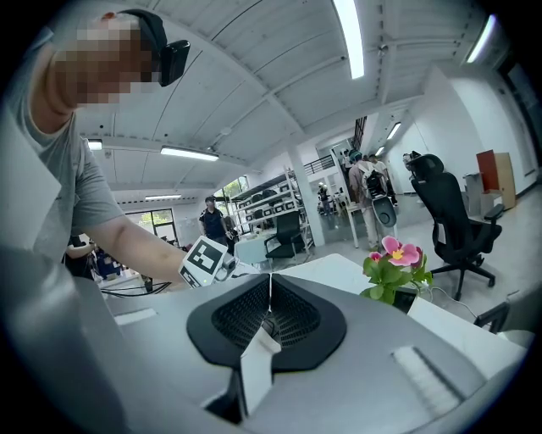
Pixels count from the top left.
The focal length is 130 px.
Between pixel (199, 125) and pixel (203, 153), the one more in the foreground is pixel (199, 125).
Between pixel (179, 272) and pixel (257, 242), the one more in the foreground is pixel (179, 272).
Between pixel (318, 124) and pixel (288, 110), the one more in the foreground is pixel (288, 110).
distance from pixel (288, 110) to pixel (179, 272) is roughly 2.92 m
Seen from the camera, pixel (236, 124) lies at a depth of 2.17 m.
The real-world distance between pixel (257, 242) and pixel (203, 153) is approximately 2.04 m.
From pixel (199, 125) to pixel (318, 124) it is 2.59 m.
